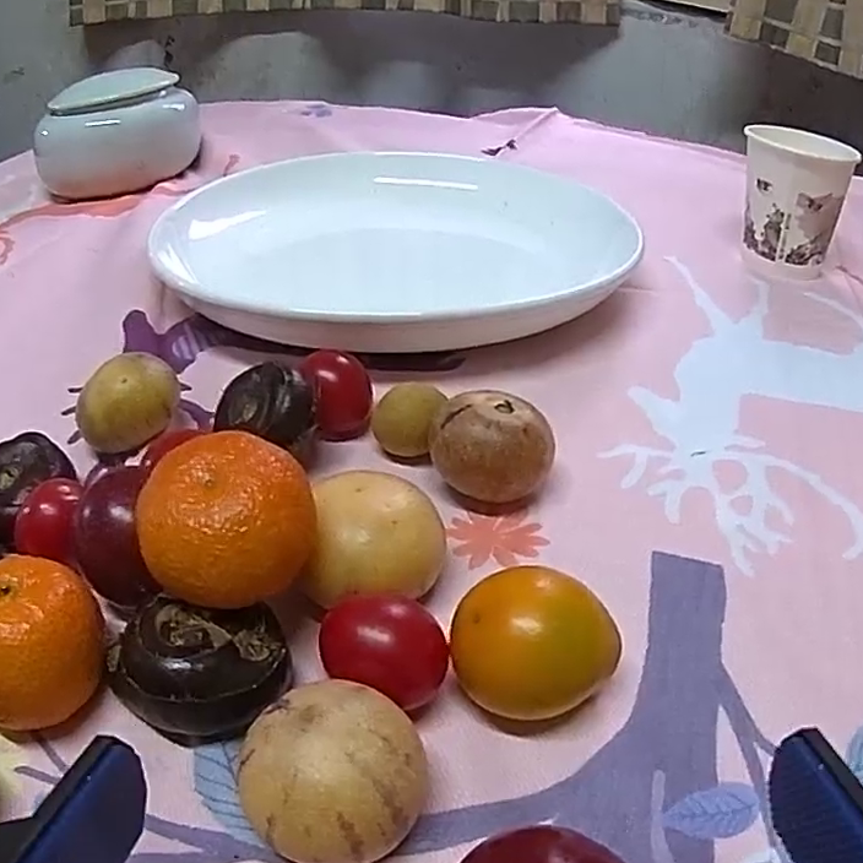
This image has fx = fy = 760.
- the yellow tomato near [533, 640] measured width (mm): 39
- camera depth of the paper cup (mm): 360
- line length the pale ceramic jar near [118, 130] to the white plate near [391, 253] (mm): 263
